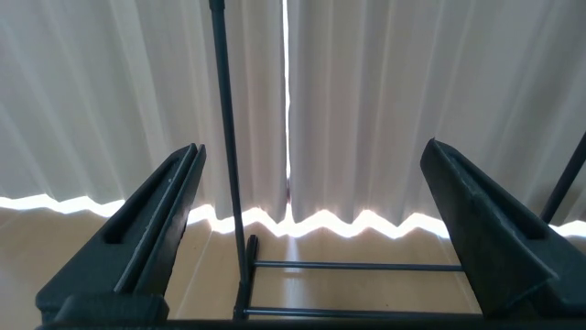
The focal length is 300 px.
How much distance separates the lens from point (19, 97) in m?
0.957

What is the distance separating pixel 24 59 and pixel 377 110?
3.496 ft

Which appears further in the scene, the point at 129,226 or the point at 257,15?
the point at 257,15

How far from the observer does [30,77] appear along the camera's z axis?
0.916 metres

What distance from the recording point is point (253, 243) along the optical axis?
0.990 m

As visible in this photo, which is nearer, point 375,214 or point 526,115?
point 526,115

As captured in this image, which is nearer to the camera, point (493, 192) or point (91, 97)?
point (493, 192)

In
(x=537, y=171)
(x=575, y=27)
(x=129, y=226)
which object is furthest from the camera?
(x=537, y=171)

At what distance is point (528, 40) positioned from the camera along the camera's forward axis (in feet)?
2.370

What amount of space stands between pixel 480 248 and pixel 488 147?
906 millimetres

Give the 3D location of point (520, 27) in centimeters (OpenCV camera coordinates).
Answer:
(56.0, -33.5, 71.0)

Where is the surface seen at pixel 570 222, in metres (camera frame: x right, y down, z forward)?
(0.967, 0.194, 1.007)

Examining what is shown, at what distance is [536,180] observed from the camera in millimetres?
935

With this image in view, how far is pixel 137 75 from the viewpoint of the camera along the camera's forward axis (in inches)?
34.97

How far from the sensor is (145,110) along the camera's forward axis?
0.951 meters

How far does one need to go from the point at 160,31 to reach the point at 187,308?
760 millimetres

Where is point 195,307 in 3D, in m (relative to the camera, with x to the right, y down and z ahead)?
(-0.261, 0.393, 0.818)

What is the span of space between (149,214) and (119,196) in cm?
117.5

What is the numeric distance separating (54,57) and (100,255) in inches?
41.18

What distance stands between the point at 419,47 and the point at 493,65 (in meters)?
0.200

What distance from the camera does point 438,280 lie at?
896mm

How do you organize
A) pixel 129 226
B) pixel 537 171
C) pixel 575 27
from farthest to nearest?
pixel 537 171 > pixel 575 27 > pixel 129 226

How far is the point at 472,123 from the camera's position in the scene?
33.52 inches
